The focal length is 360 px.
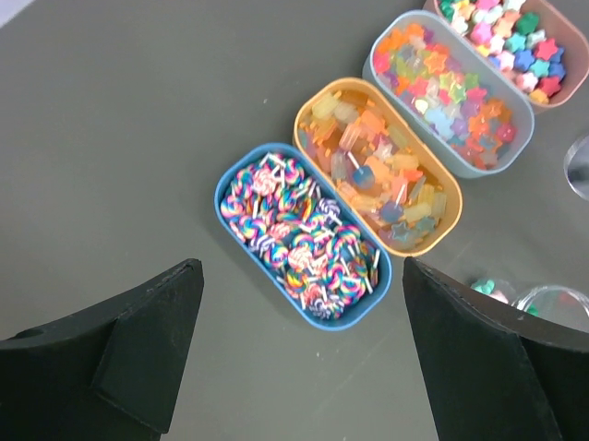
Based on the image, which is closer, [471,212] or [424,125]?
[424,125]

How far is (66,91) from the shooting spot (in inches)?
14.85

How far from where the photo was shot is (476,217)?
406 mm

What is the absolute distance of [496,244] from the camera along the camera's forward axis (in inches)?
15.95

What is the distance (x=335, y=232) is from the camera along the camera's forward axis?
37.3 cm

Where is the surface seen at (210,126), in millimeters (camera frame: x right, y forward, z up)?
(-89, 387, 100)

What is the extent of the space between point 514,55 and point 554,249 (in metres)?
0.229

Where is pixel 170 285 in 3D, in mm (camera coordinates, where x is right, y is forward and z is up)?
(-39, 114, -21)

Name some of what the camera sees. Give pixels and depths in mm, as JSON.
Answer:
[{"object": "trays", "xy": [219, 196], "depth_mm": 350}]

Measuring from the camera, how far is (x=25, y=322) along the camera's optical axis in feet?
1.171

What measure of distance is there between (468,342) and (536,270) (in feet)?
1.302

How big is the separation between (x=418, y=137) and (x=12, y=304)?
44.7 centimetres

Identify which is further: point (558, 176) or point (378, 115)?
point (558, 176)

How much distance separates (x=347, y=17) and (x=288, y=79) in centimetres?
10.3

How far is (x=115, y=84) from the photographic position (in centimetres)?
38.2

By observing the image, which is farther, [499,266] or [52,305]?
[499,266]

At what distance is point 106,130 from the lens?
377mm

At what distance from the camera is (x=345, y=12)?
0.408 meters
